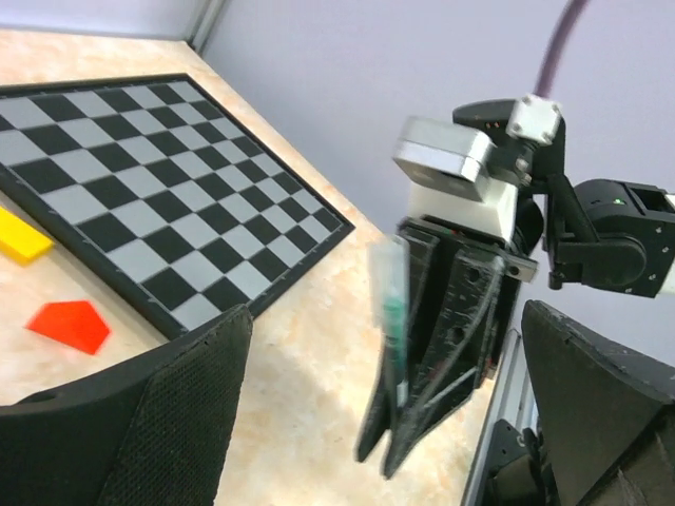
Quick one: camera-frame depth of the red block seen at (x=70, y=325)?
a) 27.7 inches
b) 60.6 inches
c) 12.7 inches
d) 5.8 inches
c
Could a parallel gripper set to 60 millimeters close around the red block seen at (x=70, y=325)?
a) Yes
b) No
a
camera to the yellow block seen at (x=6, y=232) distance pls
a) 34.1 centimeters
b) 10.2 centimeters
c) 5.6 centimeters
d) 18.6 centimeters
a
